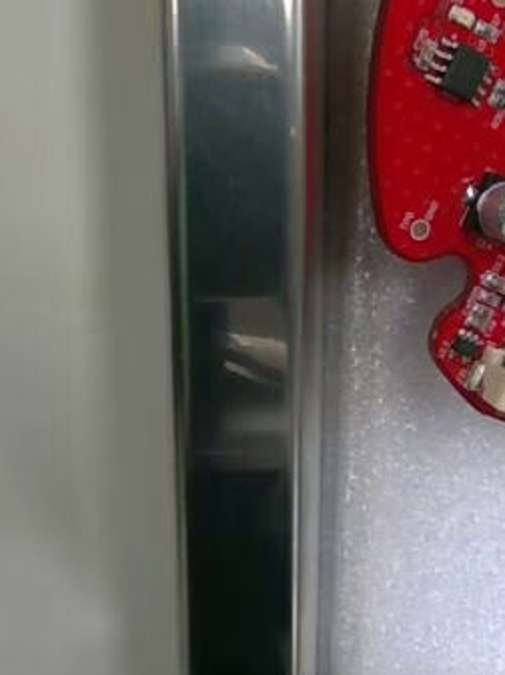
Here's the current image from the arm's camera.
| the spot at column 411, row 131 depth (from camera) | 87 mm |
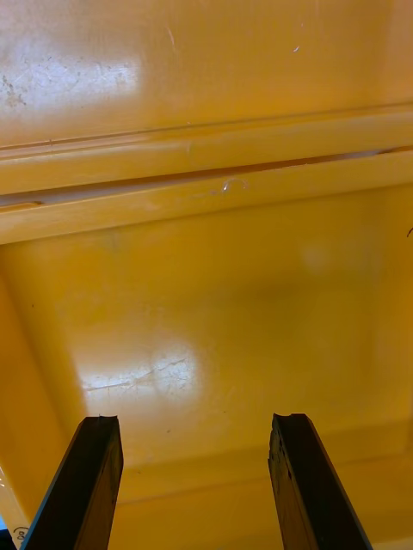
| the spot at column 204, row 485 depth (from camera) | 305 mm |
